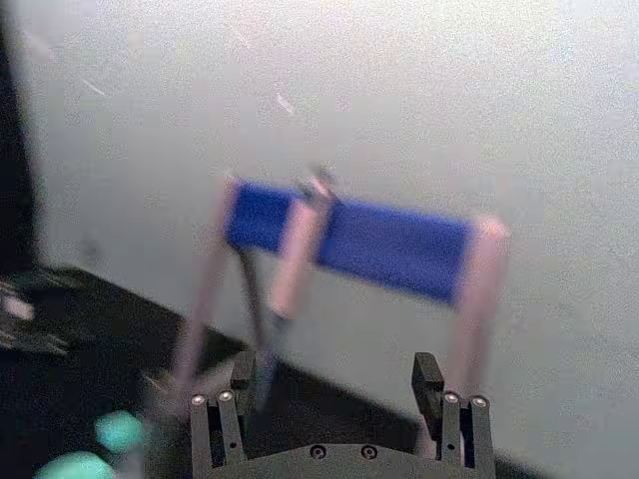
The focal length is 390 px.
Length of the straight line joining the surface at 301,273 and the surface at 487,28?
Estimated: 29.9 centimeters.
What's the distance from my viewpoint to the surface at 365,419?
Approximately 47.5 centimeters.
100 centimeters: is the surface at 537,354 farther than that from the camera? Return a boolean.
False
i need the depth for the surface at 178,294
It's roughly 70.2 centimeters from the lens.
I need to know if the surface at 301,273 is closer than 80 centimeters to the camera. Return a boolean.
True
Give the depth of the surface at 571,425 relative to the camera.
39.6 centimeters, roughly.
